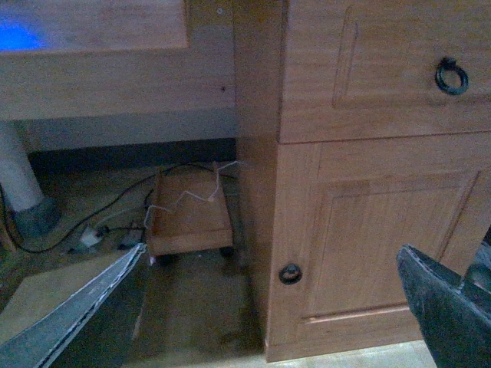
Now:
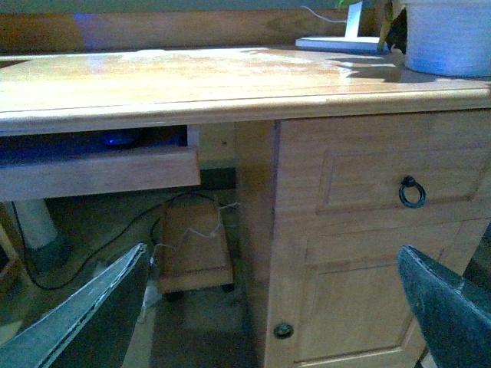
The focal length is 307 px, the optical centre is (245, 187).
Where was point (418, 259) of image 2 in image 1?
on the gripper
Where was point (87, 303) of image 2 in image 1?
on the gripper
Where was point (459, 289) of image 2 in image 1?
on the gripper
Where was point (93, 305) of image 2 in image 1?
on the gripper
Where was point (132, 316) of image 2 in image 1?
on the gripper
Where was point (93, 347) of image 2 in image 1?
on the gripper
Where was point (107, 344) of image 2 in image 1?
on the gripper
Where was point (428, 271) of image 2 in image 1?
on the gripper
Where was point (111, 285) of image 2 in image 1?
on the gripper
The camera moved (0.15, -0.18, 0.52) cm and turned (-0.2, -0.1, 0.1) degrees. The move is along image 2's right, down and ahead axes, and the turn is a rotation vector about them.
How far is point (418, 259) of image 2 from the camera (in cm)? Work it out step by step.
Same point in image 1: it moves with the camera, so can't triangulate
Depth by eye ≈ 9.1 cm
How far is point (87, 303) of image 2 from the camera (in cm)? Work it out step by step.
Same point in image 1: it moves with the camera, so can't triangulate
Depth by eye ≈ 7.1 cm
